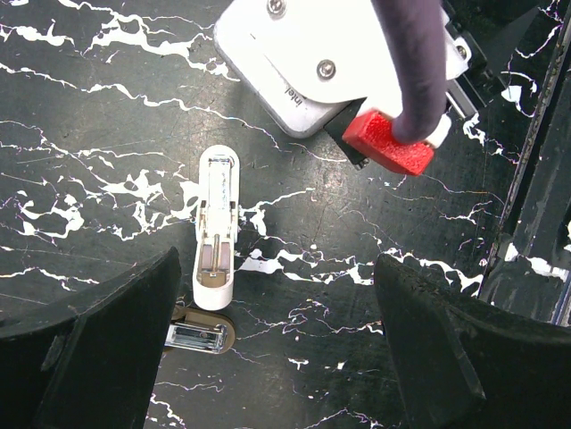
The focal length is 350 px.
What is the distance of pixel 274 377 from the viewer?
0.269 metres

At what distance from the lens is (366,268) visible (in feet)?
0.887

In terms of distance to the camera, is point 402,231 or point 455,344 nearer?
point 455,344

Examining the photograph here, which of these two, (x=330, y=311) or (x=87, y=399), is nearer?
(x=87, y=399)

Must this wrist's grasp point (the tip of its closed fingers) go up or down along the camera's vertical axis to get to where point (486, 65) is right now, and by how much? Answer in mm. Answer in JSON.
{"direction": "up", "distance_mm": 73}

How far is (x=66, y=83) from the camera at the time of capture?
230 mm

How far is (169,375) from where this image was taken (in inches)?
10.18

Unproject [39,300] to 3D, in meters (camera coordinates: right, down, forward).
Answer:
(-0.167, 0.059, 0.242)

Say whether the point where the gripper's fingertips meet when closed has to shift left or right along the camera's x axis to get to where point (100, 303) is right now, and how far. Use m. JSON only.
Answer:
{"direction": "left", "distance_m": 0.043}

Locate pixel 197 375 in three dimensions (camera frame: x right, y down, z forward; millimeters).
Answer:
(-61, 119, 262)

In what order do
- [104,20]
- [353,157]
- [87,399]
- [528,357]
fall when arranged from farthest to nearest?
1. [104,20]
2. [353,157]
3. [87,399]
4. [528,357]

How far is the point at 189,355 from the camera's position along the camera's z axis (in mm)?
259

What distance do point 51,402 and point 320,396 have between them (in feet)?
0.810

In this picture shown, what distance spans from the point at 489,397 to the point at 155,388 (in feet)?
0.822

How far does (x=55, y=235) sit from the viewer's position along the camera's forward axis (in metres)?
0.239

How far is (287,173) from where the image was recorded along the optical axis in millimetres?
255

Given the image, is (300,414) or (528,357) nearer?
(528,357)

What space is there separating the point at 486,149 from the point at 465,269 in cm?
9.7

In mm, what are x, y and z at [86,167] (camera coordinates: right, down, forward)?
(-131, -33, 237)

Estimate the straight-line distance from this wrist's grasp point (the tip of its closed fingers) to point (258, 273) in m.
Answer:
0.114

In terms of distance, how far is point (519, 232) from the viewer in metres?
0.287

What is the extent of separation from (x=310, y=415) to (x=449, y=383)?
0.750 feet

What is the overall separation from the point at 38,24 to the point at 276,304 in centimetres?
24.8

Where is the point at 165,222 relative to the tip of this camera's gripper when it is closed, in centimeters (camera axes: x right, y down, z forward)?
(-7.8, -1.4, 9.8)

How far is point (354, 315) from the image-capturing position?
0.896 feet

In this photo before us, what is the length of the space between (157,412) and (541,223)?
34.2 cm

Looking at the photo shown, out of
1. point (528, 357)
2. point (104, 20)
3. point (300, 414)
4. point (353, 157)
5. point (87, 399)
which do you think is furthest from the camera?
point (300, 414)
